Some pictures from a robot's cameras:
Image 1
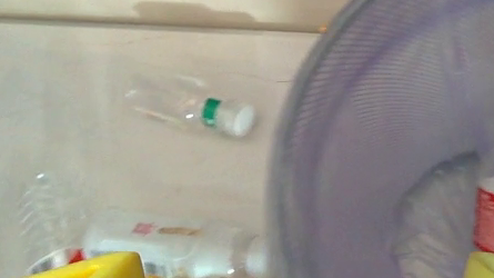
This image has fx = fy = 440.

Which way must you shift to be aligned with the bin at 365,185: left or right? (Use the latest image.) right
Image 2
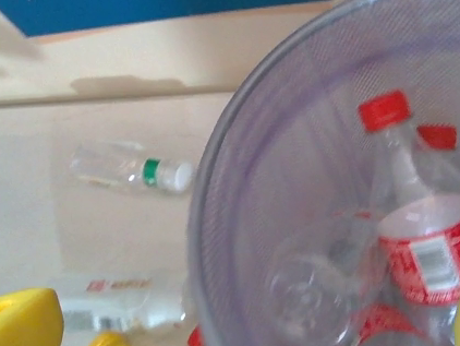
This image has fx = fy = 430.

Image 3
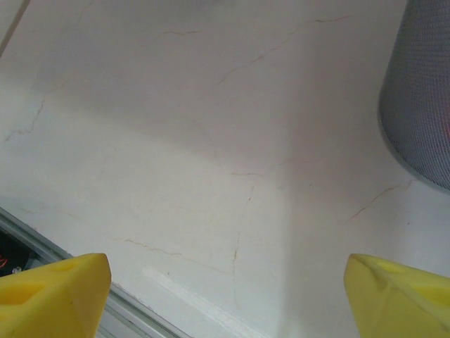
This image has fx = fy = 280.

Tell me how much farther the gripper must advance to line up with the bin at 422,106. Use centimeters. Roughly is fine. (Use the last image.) 16
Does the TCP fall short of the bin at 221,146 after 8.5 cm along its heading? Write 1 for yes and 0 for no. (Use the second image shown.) 1
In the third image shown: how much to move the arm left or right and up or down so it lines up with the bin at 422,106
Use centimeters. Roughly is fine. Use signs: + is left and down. (-16, -2)
